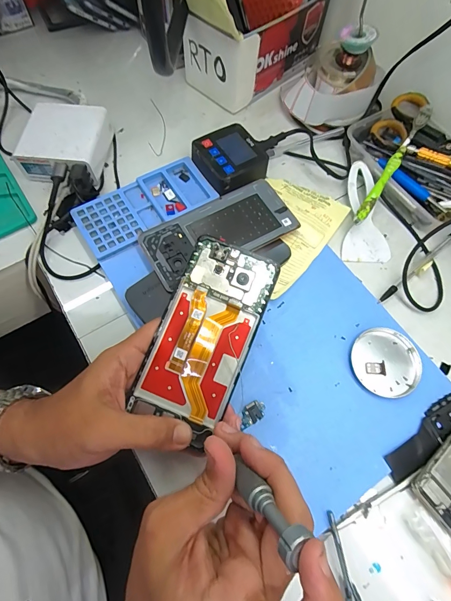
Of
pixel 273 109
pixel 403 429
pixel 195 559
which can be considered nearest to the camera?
pixel 195 559

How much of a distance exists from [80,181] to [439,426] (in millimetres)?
432

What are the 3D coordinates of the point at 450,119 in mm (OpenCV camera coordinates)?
(274, -220, 404)

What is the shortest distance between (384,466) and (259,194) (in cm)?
29.2

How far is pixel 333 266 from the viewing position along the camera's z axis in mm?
362

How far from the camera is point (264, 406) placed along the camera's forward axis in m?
0.292

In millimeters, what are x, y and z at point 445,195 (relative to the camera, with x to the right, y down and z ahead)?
(270, -129, 406)

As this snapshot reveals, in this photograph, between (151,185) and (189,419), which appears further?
(151,185)

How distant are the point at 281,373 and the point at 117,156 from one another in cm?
32.9

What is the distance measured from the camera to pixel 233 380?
0.265 m

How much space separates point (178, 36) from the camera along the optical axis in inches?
14.94

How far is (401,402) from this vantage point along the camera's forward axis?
0.301 meters

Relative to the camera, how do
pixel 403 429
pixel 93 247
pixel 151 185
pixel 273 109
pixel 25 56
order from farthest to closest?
pixel 25 56 → pixel 273 109 → pixel 151 185 → pixel 93 247 → pixel 403 429

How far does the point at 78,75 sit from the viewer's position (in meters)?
0.525

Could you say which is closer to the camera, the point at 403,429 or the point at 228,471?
the point at 228,471

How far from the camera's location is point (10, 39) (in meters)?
0.523

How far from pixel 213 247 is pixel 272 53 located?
1.045ft

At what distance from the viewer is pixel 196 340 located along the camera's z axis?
26.4cm

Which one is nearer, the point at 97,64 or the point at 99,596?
the point at 99,596

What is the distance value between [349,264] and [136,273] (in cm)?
23.4

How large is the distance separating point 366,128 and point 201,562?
470 millimetres

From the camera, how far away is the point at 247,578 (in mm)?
165

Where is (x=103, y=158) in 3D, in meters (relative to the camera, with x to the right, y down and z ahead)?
(-0.148, -0.172, 0.402)
